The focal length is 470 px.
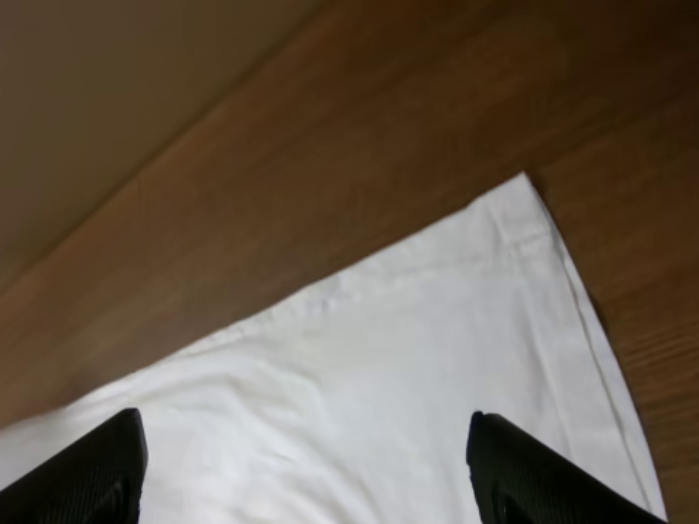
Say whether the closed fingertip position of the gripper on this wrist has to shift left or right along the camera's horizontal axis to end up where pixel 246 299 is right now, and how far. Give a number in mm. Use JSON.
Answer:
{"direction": "left", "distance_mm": 80}

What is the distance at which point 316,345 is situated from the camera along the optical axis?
1.133 ft

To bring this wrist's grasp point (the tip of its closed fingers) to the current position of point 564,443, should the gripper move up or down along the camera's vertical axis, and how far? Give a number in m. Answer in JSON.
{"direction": "down", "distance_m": 0.061}

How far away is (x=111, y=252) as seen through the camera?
506mm

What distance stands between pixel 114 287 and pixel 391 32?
0.370m

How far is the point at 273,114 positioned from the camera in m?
0.428

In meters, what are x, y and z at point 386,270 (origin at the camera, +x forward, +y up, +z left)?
(0.333, -0.006, -0.025)

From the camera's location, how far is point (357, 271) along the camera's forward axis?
344 millimetres

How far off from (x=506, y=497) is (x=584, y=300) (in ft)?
0.701

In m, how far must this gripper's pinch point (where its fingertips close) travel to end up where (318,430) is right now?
0.248

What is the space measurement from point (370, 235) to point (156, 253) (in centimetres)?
24.1

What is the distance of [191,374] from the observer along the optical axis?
400 mm

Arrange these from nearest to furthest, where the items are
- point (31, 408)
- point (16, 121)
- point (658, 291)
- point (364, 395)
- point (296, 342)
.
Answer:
point (658, 291), point (364, 395), point (296, 342), point (16, 121), point (31, 408)

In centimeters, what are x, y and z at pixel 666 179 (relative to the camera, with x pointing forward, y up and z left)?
(26.3, 4.4, -16.9)

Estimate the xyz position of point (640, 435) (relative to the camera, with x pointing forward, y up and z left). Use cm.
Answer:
(24.2, -8.6, -14.3)

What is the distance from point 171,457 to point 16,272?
38.7 cm

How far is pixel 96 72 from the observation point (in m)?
0.402

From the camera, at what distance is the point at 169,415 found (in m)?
0.401

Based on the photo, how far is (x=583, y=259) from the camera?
0.273 metres

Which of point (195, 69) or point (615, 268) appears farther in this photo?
point (195, 69)

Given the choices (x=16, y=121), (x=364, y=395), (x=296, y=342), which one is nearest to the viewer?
(x=364, y=395)

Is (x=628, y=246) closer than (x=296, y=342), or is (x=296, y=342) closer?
(x=628, y=246)

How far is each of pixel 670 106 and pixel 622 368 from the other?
14.6cm

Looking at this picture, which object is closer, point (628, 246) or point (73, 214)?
point (628, 246)

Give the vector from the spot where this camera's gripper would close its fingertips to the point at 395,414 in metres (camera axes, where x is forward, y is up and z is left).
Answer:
(0.209, -0.063, -0.035)

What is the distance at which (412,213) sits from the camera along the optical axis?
1.093ft

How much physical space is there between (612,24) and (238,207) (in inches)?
12.00
